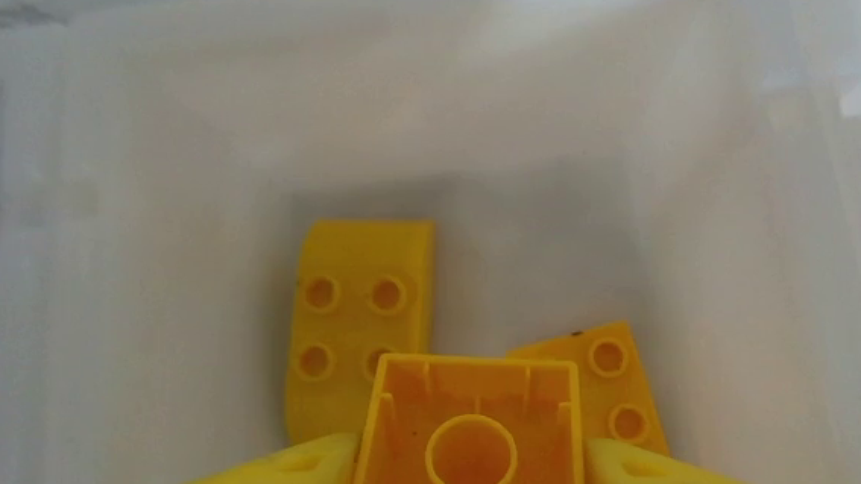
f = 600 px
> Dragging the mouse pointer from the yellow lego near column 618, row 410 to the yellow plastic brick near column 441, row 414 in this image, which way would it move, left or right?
left
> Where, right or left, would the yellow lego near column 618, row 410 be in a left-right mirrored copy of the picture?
left
